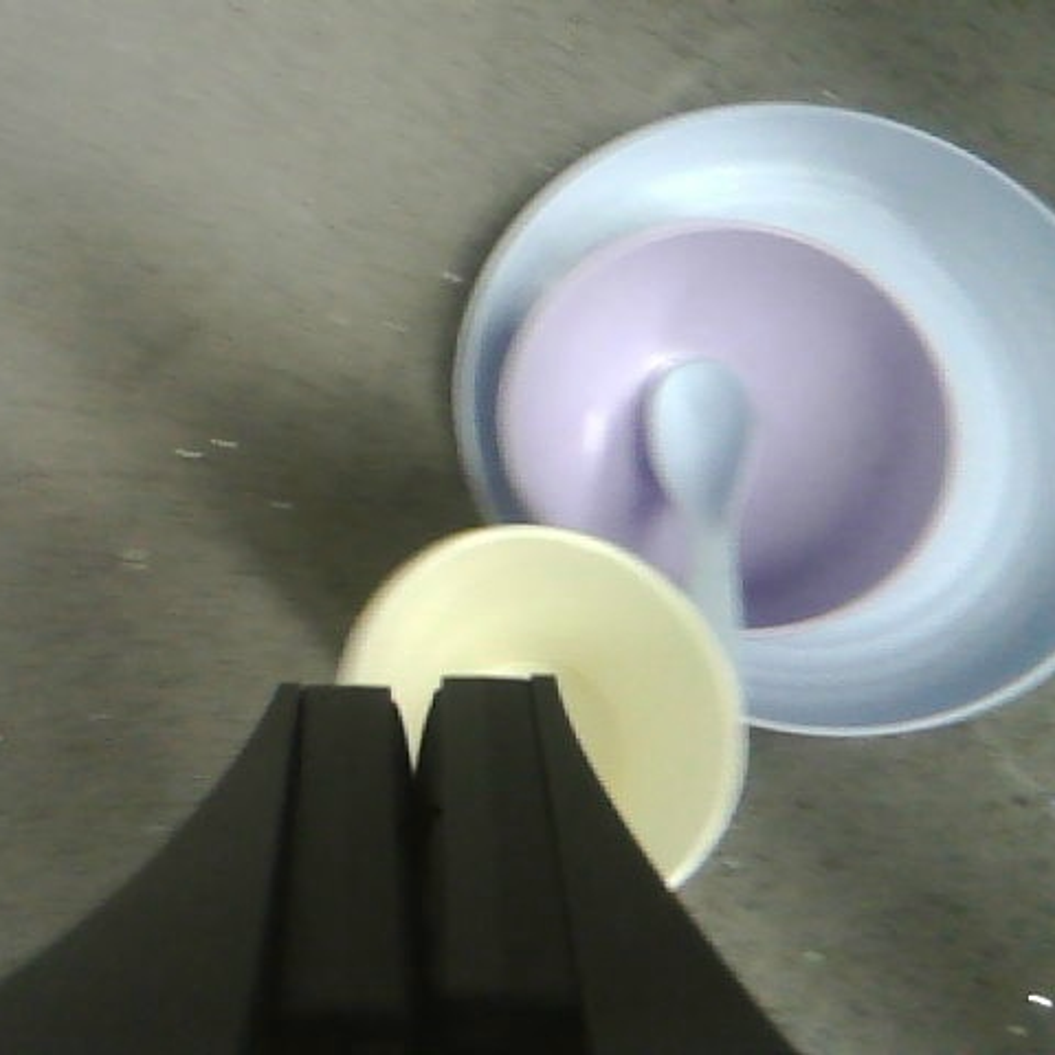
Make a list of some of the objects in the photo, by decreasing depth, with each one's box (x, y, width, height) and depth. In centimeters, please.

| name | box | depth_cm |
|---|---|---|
| light blue spoon | [644, 358, 110, 295] | 37.7 |
| purple bowl | [497, 224, 455, 405] | 35.8 |

